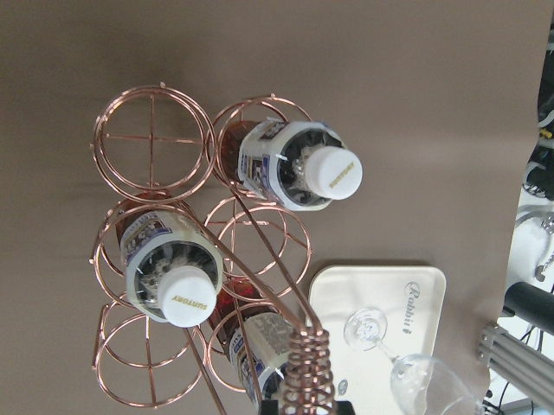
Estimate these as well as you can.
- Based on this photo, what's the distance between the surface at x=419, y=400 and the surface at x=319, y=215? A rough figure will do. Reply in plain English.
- Around 0.24 metres, point to point.
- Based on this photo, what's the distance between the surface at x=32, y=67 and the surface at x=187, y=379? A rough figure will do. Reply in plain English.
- Around 0.41 metres, point to point.
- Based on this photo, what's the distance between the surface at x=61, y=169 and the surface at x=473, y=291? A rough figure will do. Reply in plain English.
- Around 0.61 metres, point to point.
